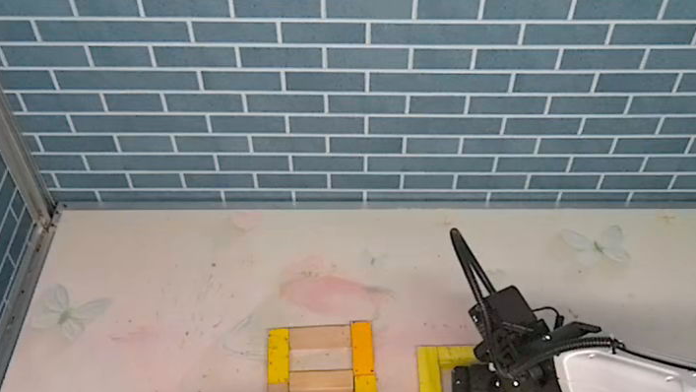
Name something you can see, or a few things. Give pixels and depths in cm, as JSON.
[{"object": "yellow block", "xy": [279, 341], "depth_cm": 105.2}, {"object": "tan wooden block diagonal", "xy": [299, 379], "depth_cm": 100.8}, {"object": "tan wooden block", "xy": [302, 338], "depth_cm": 105.6}]
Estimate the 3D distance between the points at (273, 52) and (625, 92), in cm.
53.1
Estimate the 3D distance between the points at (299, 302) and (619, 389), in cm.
58.0
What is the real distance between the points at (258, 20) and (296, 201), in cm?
35.4
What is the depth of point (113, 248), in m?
1.18
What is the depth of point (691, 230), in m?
1.22
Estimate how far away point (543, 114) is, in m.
1.13
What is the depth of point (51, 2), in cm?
98.3
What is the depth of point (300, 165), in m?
1.21
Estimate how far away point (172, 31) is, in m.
1.02
